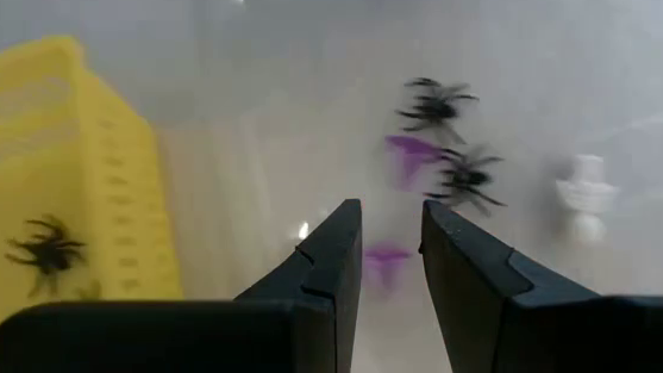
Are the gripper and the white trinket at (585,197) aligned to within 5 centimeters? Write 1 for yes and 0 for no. 0
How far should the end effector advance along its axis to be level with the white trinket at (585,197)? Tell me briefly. 4.1 centimeters along the approach axis.
